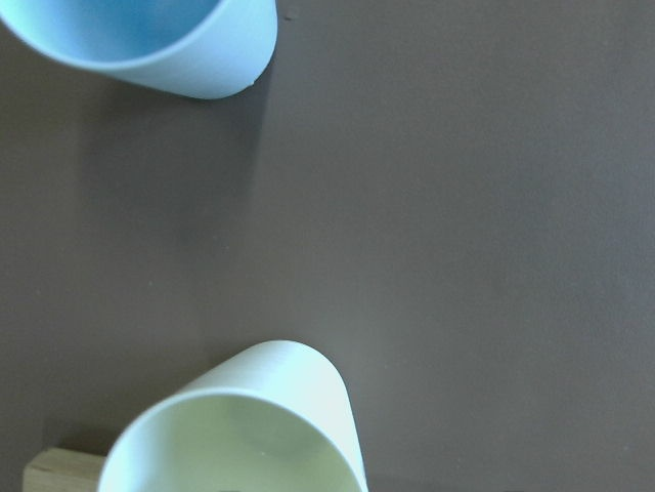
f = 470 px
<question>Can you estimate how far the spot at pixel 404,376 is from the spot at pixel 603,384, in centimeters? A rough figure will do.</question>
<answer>8</answer>
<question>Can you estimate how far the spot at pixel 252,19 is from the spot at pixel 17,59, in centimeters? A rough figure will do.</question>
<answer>13</answer>
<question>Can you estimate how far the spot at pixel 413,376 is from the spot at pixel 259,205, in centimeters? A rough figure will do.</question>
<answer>10</answer>
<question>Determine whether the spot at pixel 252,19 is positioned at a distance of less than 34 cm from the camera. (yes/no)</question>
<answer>Yes</answer>
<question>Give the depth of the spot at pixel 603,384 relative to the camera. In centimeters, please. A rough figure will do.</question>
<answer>20</answer>
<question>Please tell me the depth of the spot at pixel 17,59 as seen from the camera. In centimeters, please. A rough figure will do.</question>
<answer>21</answer>
